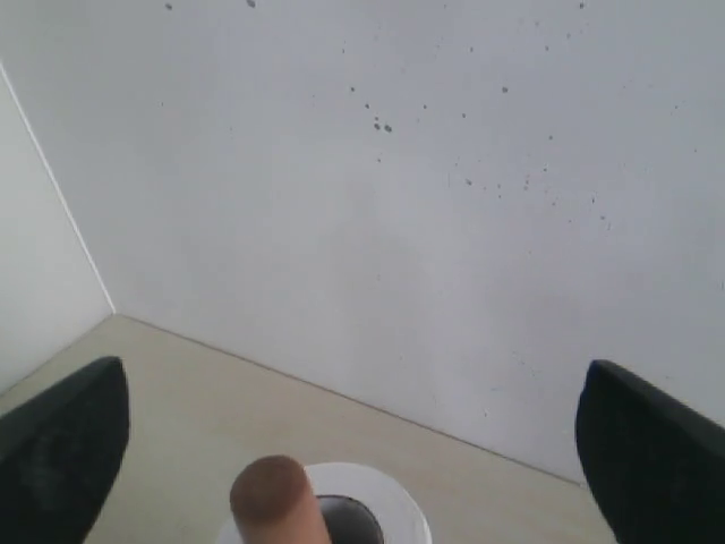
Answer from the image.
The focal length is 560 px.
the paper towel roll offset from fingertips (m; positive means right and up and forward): (+0.009, -0.099, +0.065)
